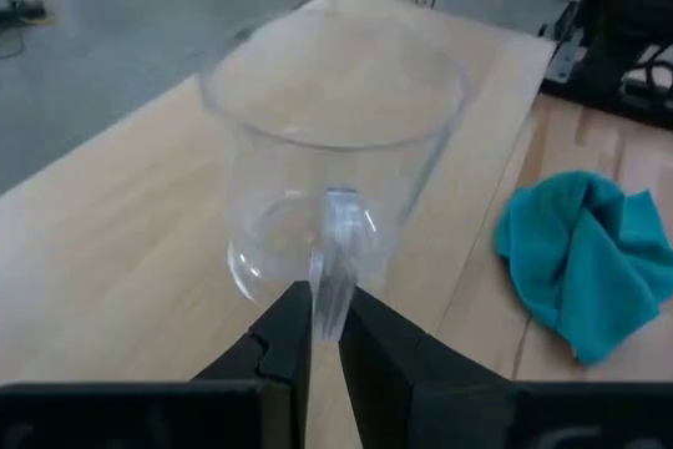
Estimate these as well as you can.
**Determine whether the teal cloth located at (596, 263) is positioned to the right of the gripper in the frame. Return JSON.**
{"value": true}

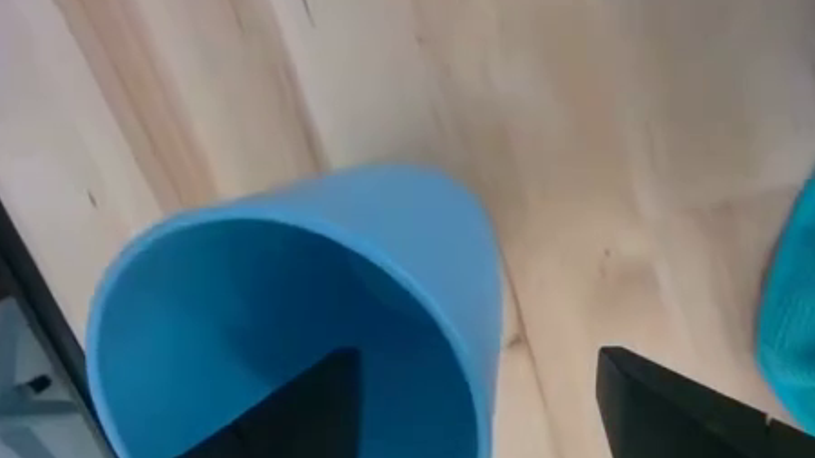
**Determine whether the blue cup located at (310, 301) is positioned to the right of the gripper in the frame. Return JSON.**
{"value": false}

